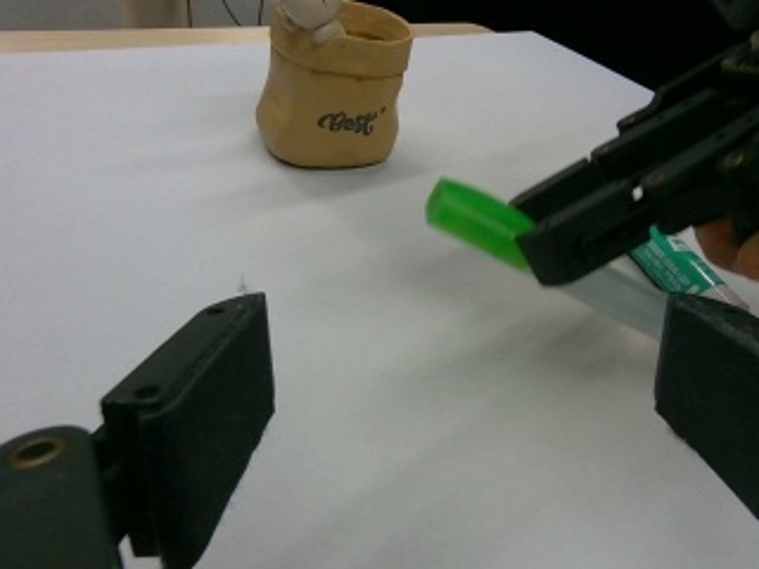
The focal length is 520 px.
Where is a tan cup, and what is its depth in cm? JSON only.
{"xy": [328, 122], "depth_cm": 27.9}
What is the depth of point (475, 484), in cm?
17.5
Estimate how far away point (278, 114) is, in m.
0.282
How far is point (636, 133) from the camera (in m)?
0.197
